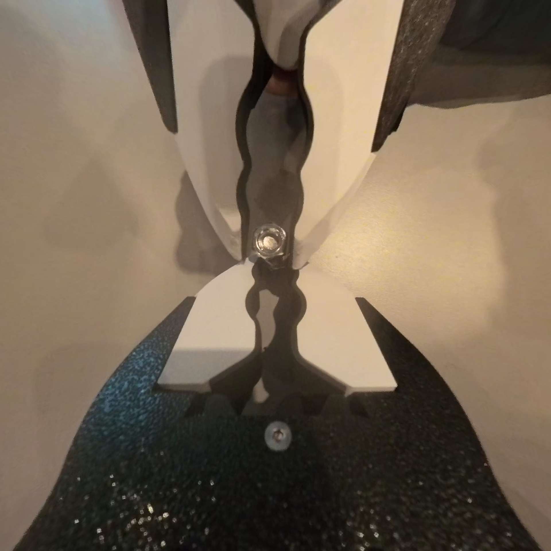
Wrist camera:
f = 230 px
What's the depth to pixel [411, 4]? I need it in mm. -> 64 mm
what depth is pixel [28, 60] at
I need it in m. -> 0.191 m
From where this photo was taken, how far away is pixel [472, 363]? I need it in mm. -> 131 mm
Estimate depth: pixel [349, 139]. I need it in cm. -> 8.0 cm
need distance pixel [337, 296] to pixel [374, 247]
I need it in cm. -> 6.8 cm
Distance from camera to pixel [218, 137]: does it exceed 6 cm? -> Yep
